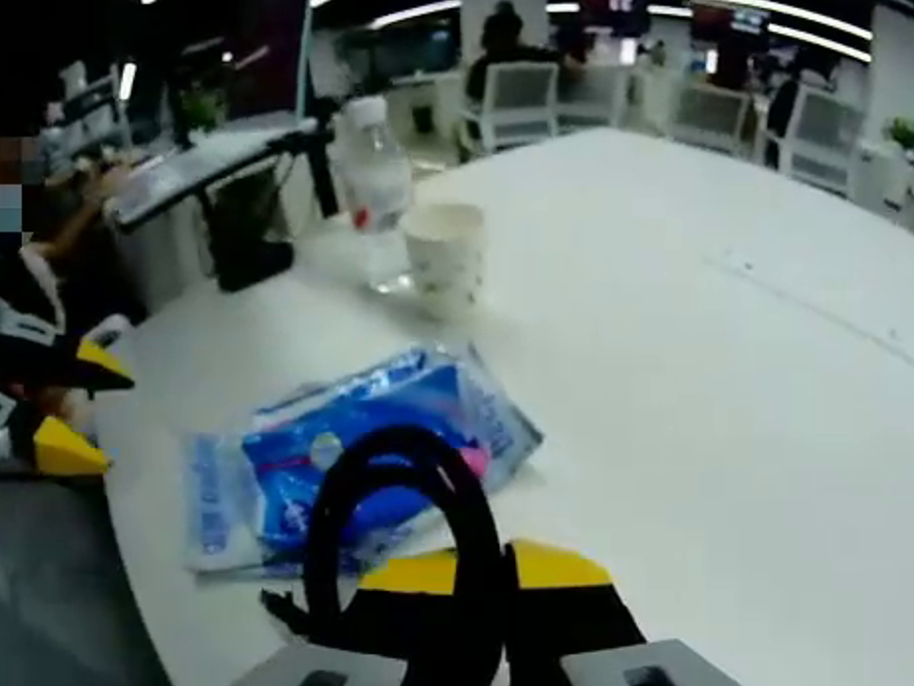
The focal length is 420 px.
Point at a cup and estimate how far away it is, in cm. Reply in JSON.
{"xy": [455, 290], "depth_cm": 31.7}
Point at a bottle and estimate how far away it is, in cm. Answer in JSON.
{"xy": [379, 171], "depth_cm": 31.0}
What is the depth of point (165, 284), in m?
1.341
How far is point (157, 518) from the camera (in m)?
0.209
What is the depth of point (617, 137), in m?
0.866
